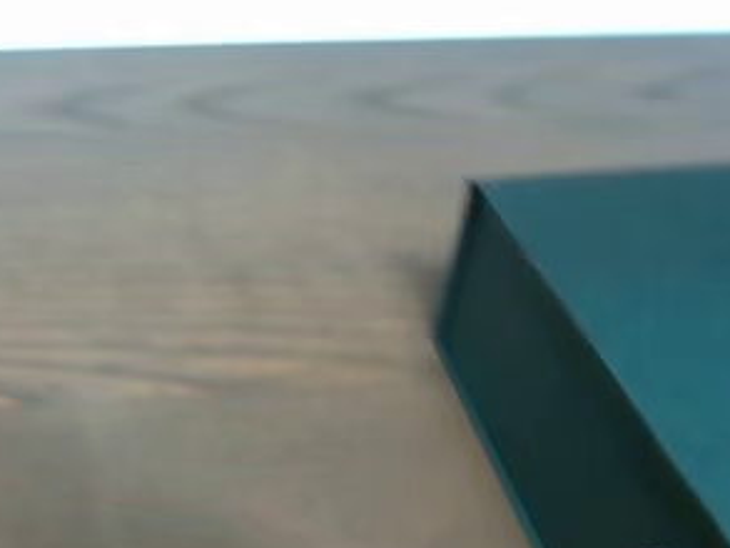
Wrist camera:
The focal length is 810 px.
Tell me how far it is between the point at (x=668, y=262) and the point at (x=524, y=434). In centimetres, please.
7.2 centimetres
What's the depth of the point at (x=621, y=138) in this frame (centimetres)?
53.2 centimetres
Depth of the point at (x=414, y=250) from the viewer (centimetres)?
41.1 centimetres
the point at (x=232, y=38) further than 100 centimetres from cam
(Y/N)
N
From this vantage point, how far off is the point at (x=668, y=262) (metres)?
0.278 metres
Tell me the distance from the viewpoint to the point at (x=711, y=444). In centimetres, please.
21.6 centimetres
